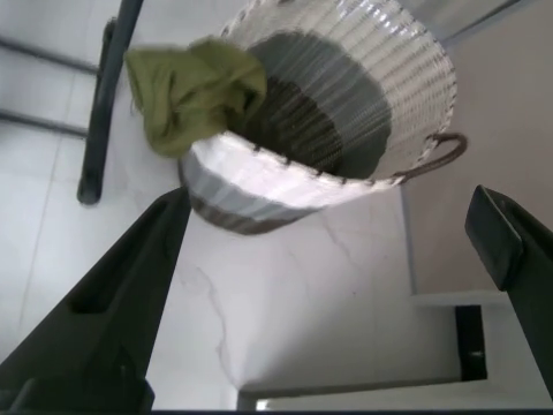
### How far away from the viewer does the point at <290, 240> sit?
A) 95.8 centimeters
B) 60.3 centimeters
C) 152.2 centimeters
A)

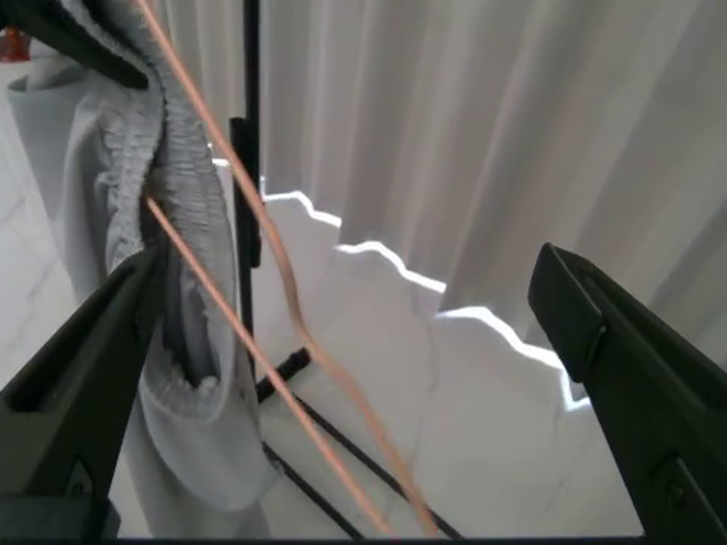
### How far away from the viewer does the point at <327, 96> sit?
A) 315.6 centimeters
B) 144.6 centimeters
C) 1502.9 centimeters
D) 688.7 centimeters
B)

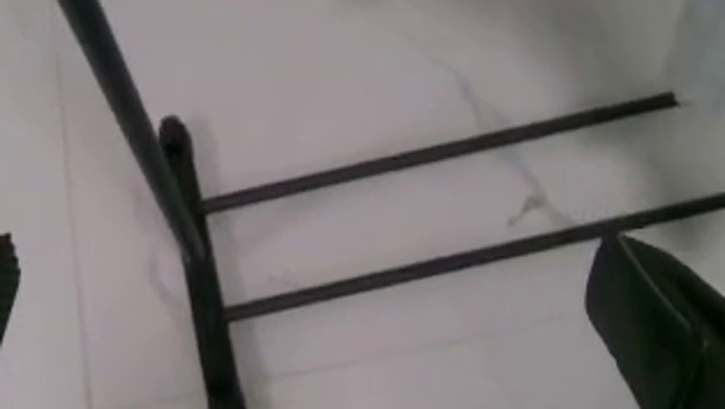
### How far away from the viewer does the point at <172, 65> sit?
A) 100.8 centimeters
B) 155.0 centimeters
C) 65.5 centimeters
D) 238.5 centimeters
A)

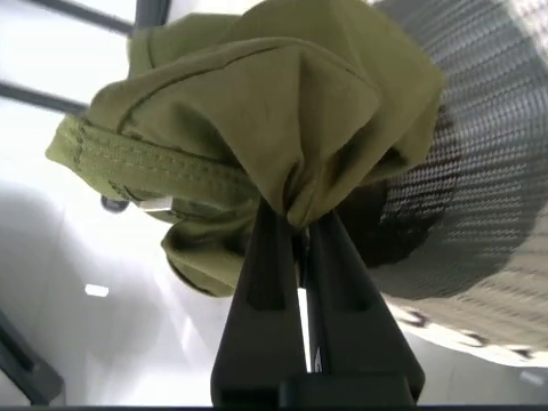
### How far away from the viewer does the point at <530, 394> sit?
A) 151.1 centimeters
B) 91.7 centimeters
B)

